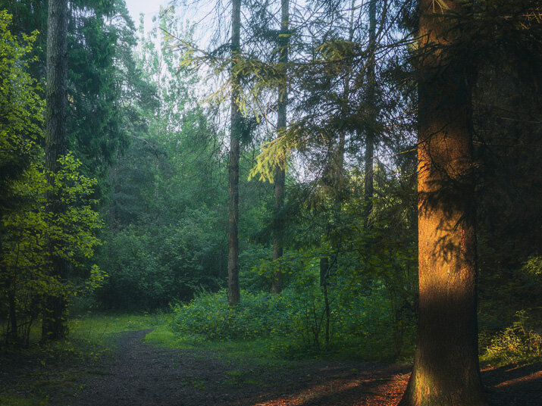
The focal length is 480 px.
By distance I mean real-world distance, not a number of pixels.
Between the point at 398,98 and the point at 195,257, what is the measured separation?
21548 mm

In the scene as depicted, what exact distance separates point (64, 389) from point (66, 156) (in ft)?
19.5

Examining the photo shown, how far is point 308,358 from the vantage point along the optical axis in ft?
34.4

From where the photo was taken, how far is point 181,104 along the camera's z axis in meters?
34.9

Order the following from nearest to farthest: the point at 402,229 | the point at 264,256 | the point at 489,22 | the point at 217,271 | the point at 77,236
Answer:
1. the point at 489,22
2. the point at 402,229
3. the point at 77,236
4. the point at 264,256
5. the point at 217,271

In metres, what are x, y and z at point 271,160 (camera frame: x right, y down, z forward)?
(-0.03, -0.57, 6.62)

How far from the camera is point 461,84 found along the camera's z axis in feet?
15.8

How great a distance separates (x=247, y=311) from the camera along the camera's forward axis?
16.2 meters

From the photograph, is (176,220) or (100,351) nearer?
(100,351)

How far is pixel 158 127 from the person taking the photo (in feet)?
130

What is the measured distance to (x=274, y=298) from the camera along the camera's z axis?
1689 cm

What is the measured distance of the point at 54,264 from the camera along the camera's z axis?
10.8 metres

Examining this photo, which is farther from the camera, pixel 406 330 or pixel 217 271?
pixel 217 271

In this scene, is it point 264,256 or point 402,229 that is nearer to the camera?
point 402,229

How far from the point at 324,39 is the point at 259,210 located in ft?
60.9

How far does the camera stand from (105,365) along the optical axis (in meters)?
9.60

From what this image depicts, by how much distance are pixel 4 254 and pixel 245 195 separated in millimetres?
20649

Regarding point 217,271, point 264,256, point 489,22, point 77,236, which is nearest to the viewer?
point 489,22

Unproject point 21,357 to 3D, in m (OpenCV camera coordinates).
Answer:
(-4.97, 3.10, 8.91)

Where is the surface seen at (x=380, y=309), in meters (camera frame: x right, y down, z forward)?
(2.40, 2.42, 11.27)

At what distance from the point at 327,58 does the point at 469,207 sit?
247 cm

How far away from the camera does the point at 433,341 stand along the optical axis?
537 centimetres

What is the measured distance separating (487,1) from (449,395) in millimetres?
3786
